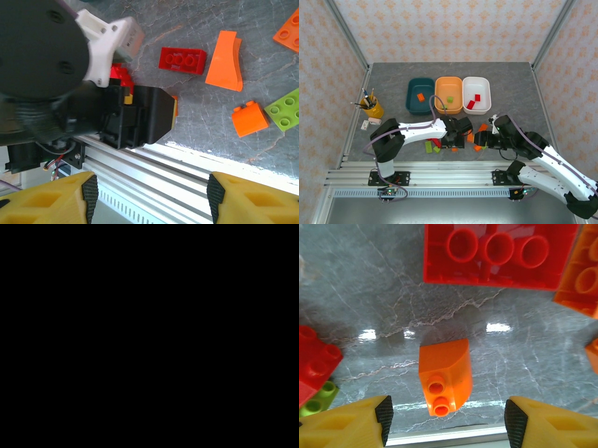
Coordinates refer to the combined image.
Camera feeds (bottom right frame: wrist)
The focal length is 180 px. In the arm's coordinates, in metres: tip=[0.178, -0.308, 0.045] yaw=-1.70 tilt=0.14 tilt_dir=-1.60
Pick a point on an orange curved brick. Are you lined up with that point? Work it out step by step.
Orange curved brick: pixel (444, 375)
Going straight down, the gripper lands at: (446, 396)
Error right in the picture: about -0.001 m
Error up in the picture: about 0.013 m
Picture right, in the arm's axes = (cos(yaw), sin(yaw)) = (cos(-1.70), sin(-1.70)) = (-0.129, -0.992)
Picture up, in the arm's axes = (-sin(yaw), cos(yaw)) = (0.992, -0.129)
Move = error right * picture right + error up * picture up = -0.001 * (-0.129, -0.992) + 0.013 * (0.992, -0.129) = (0.013, -0.001) m
Goal = tip + move = (0.178, -0.308) + (0.013, -0.001) = (0.191, -0.309) m
Length of the move = sqrt(0.013^2 + (-0.001)^2) = 0.013 m
Lined up (within 0.02 m)? 0.013 < 0.02, so yes
